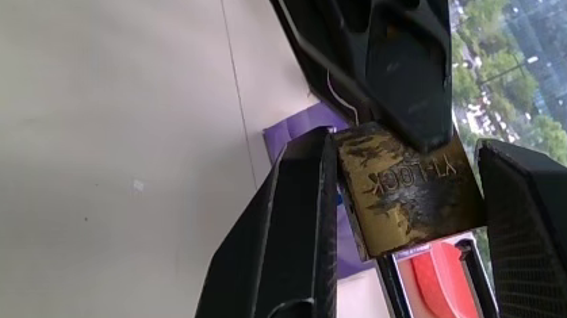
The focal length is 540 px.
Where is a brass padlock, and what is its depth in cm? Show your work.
Pixel: (412, 188)
Opposite edges: (346, 197), (469, 161)
Span in pixels = sqrt((469 - 346)^2 + (197 - 161)^2) = 128 px
True span: about 2.4 cm
Distance from the camera = focal length * true span / span in pixels = 540 * 2.4 / 128 = 10.1 cm
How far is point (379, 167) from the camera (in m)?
0.097
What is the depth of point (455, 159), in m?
0.098
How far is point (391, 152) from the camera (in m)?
0.098
